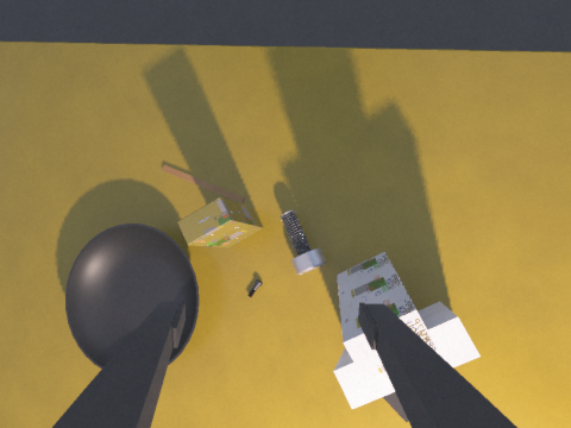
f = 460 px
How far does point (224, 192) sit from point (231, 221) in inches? 5.3 in
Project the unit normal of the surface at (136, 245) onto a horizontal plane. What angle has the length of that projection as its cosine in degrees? 55°
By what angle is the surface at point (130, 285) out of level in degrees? 0°
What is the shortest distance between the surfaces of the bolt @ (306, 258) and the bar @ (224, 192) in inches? 2.3 in
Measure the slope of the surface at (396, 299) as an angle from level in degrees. 74°
